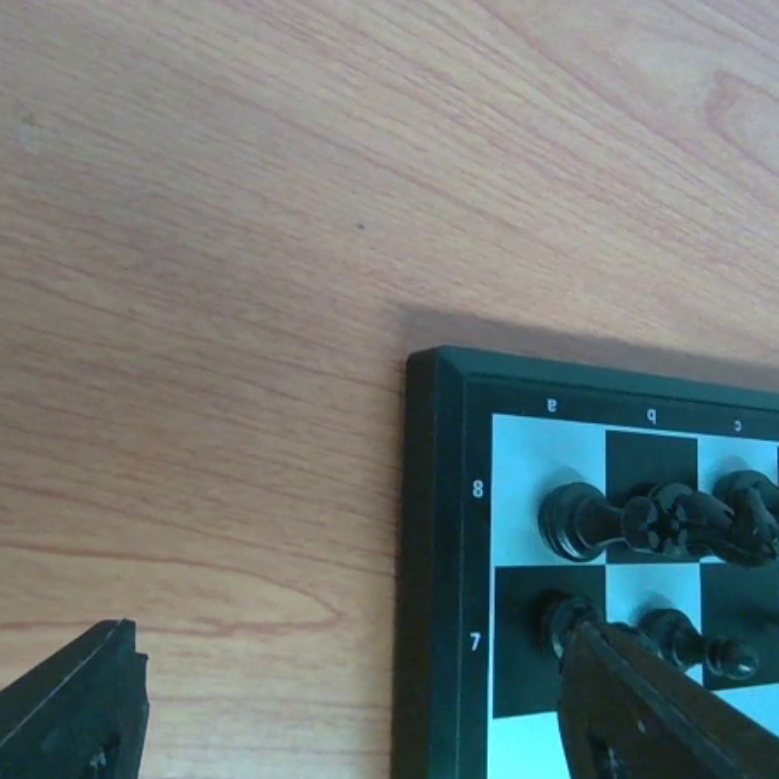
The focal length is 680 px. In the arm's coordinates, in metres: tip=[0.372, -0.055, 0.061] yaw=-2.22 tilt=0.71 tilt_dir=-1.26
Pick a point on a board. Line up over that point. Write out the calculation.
Board: at (502, 429)
Where the gripper would land: (251, 617)
Offset right in the picture ≈ 0.051 m
Offset up in the picture ≈ 0.039 m
Picture right, in the arm's axes = (cos(yaw), sin(yaw)) = (cos(-2.22), sin(-2.22)) = (-0.605, -0.797)
Picture up, in the arm's axes = (-sin(yaw), cos(yaw)) = (0.797, -0.605)
Move = offset right × picture right + offset up × picture up = 0.051 × (-0.605, -0.797) + 0.039 × (0.797, -0.605) = (0.000, -0.064) m
Target = tip + move = (0.372, -0.055) + (0.000, -0.064) = (0.372, -0.119) m
Distance to move = √(0.000² + (-0.064)²) = 0.064 m
Lined up already (within 0.02 m)? 0.064 ≥ 0.02, so no
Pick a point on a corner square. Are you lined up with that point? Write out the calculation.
Corner square: at (542, 455)
Where the gripper would land: (251, 617)
Offset right in the picture ≈ 0.062 m
Offset up in the picture ≈ 0.034 m
Picture right, in the arm's axes = (cos(yaw), sin(yaw)) = (cos(-2.22), sin(-2.22)) = (-0.605, -0.797)
Picture up, in the arm's axes = (-sin(yaw), cos(yaw)) = (0.797, -0.605)
Move = offset right × picture right + offset up × picture up = 0.062 × (-0.605, -0.797) + 0.034 × (0.797, -0.605) = (-0.010, -0.070) m
Target = tip + move = (0.372, -0.055) + (-0.010, -0.070) = (0.362, -0.125) m
Distance to move = √((-0.010)² + (-0.070)²) = 0.071 m
Lined up (within 0.02 m)? 0.071 ≥ 0.02, so no
